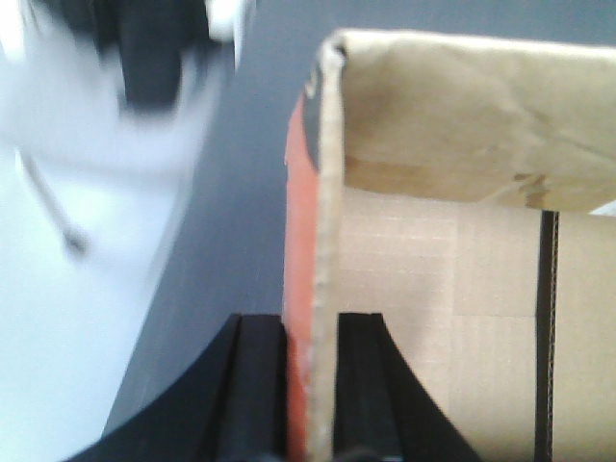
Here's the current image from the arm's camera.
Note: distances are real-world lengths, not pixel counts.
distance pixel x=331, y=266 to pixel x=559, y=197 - 20.0 centimetres
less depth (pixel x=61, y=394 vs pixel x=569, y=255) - pixel x=569, y=255
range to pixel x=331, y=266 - 8.4 centimetres
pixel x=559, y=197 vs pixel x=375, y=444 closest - pixel x=375, y=444
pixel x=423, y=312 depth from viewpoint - 28.7 centimetres
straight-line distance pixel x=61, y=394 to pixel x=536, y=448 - 122.7 centimetres
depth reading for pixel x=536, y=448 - 27.7 centimetres
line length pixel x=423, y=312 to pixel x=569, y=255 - 9.6 centimetres
